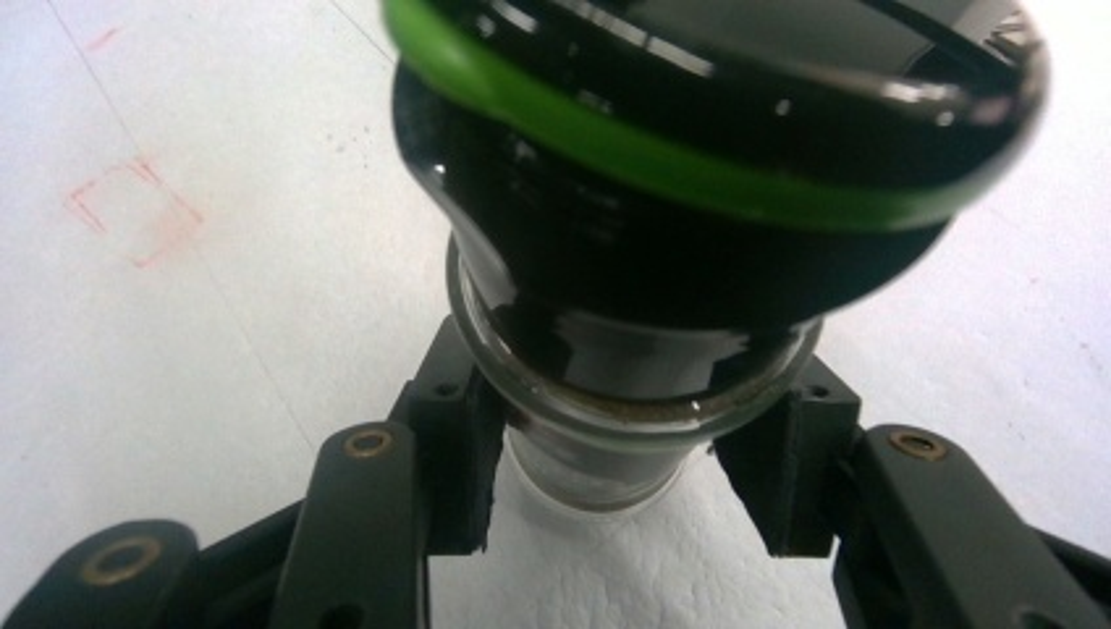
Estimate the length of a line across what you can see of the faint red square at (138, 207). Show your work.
True span ≈ 2.6 cm
Opposite edges: (102, 242), (165, 183)
Span in the image = √((165 - 102)² + (242 - 183)²) = 86 px
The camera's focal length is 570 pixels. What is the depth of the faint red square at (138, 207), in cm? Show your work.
Depth = focal length · true span / span in the image = 570 · 2.6 / 86 = 17.2 cm
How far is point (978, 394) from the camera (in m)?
0.15
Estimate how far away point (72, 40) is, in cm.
22.2
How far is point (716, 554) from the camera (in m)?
0.13
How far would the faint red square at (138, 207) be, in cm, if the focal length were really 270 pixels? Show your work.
Depth = focal length · true span / span in the image = 270 · 2.6 / 86 = 8.2 cm
